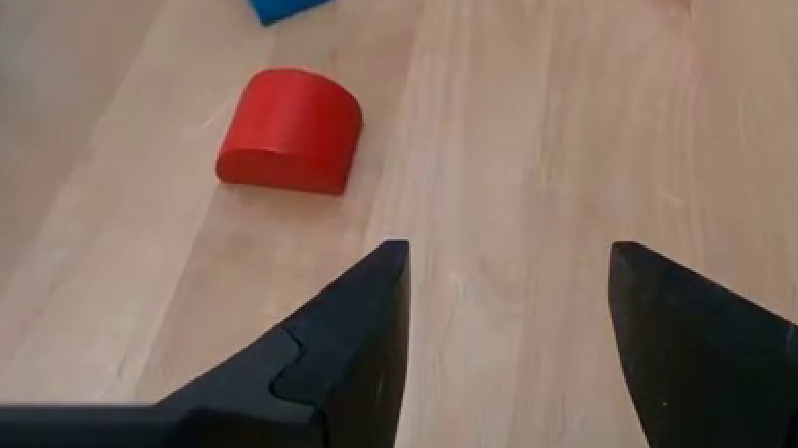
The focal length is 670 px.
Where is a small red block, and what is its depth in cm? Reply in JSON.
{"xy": [297, 125], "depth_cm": 18.7}
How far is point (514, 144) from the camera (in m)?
0.203
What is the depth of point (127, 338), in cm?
17.2
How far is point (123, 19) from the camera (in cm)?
23.7
